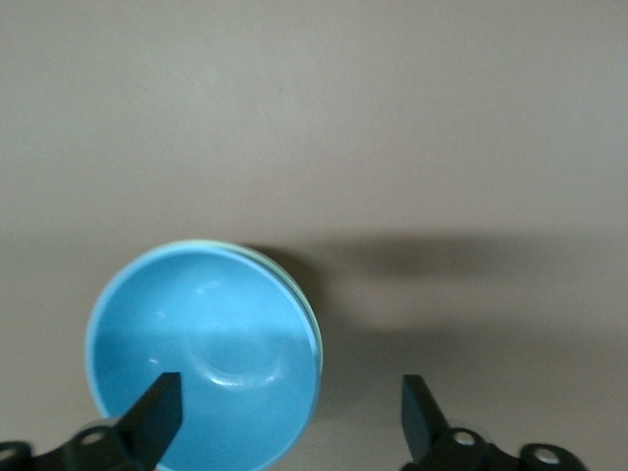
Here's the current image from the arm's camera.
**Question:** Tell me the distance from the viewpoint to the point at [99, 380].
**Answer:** 22 cm

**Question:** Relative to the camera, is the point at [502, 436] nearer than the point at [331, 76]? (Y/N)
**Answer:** N

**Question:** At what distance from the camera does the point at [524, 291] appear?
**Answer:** 27 cm

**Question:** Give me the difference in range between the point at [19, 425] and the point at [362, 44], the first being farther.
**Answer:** 6 cm

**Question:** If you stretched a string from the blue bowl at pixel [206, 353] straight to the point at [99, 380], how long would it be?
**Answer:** 7 cm

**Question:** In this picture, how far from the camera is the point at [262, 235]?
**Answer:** 27 cm

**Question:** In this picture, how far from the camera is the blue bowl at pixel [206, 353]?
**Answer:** 27 cm

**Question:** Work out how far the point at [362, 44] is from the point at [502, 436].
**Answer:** 30 cm

